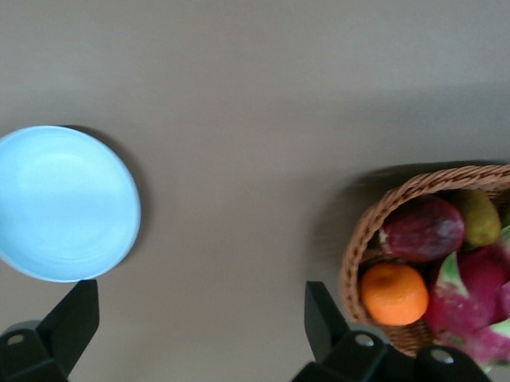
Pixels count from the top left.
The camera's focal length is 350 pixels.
Q1. From the camera's view, which way, right or left, would the orange fruit at [392, 287] need to slide to meet the gripper?
A. left
B. right
A1. A.

Q2. Would cropping away the right half of the photo leave the light blue plate at [56, 203] in it?
A. no
B. yes
A2. B.

